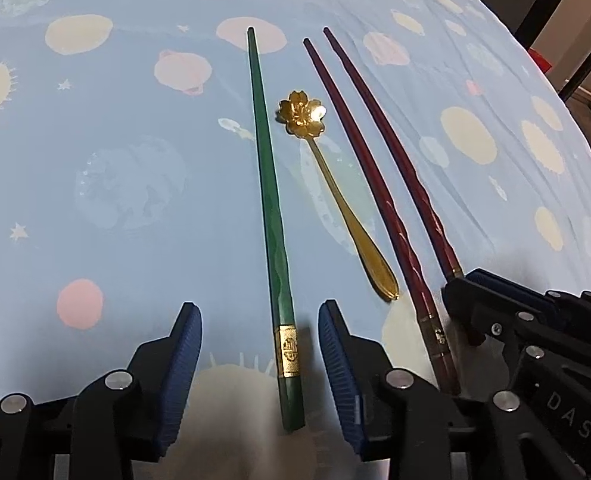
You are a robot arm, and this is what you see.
Input: What is the distance between the camera and the point at <251, 223> (meters)? Round it.
Output: about 0.16 meters
Input: how much deeper in the frame is the point at <308, 144> than the point at <251, 261>
[meters] Round it.
Output: about 0.04 meters
Input: Is the distance from the camera to the point at <400, 66> smaller than the distance from the camera to the point at <210, 185>? Yes or no?
Output: no
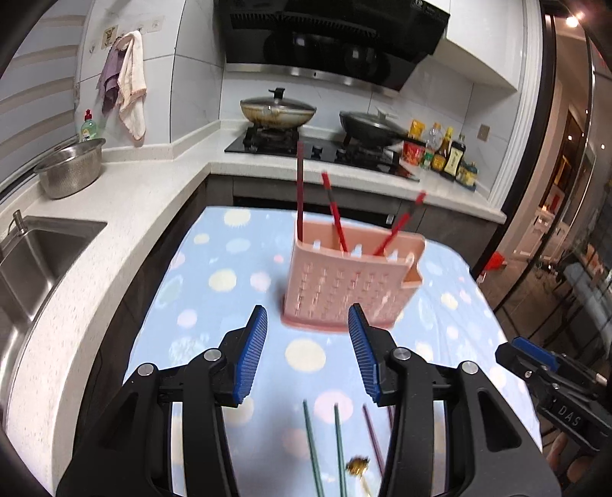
Input: What is the distance between the camera and the point at <219, 220> (meters)? Round it.
Output: about 0.50 meters
Input: Is the distance from the camera to the point at <208, 319> smaller than the distance from the camera to the point at <416, 217>? Yes or no?
Output: yes
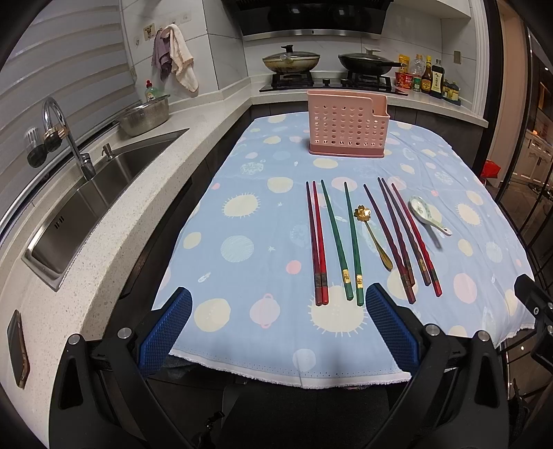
Input: What is the distance between the camera and the point at <198, 318> (meters)? Round it.
Output: about 0.23 meters
Input: Is the distance from the camera to the point at <130, 114> smaller than the distance from the camera to the point at <302, 228>? Yes or no?
Output: no
